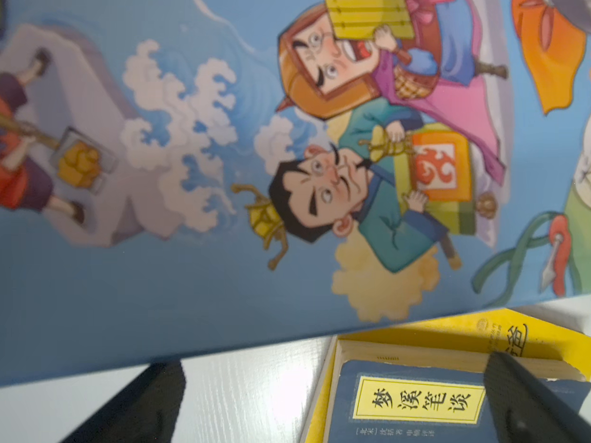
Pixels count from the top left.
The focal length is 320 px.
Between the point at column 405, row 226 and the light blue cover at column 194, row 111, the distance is 5.0 centimetres.
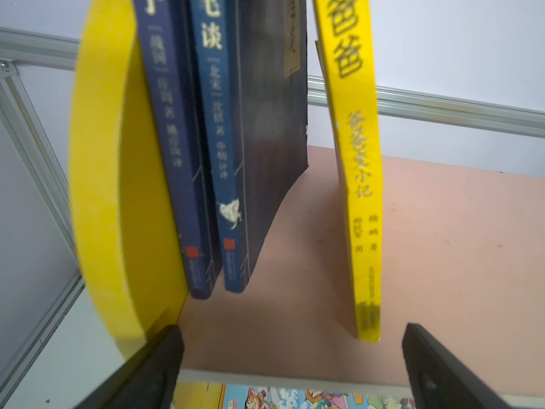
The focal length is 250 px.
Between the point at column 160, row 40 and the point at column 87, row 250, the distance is 5.5 centimetres.
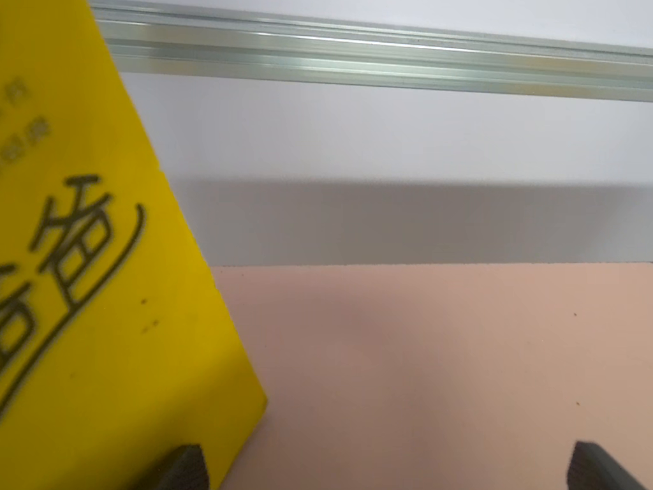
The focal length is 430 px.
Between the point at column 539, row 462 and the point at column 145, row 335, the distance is 11.4 centimetres.
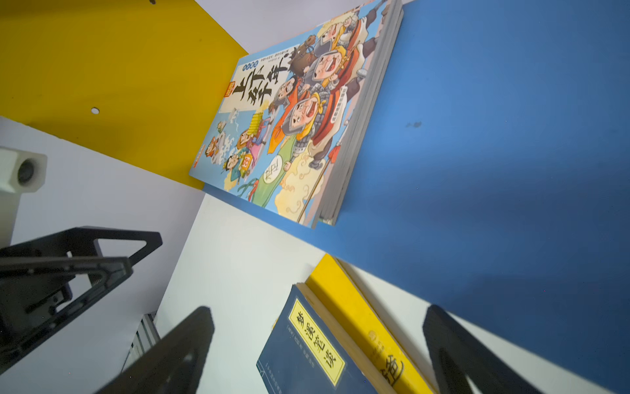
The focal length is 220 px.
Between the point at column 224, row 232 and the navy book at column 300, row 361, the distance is 32.2 centimetres.
